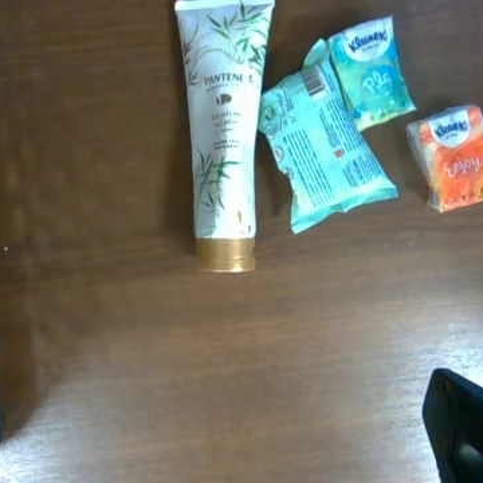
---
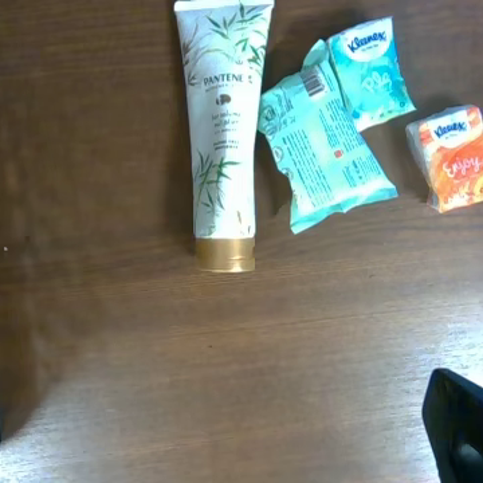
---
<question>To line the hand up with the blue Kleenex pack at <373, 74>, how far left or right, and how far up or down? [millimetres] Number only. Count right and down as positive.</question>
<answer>[+120, -42]</answer>
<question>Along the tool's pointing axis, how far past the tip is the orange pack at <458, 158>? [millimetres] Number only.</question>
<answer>262</answer>
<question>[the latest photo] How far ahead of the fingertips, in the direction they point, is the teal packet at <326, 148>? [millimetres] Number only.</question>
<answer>253</answer>
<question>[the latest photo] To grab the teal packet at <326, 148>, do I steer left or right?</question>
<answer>right</answer>
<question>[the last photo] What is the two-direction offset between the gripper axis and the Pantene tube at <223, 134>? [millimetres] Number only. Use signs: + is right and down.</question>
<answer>[+8, -2]</answer>
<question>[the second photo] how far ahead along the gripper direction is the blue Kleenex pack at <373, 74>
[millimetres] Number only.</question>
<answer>275</answer>
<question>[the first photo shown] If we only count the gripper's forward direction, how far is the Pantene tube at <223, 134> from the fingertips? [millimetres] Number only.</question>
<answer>252</answer>
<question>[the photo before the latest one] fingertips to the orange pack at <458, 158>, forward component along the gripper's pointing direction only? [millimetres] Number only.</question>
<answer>262</answer>
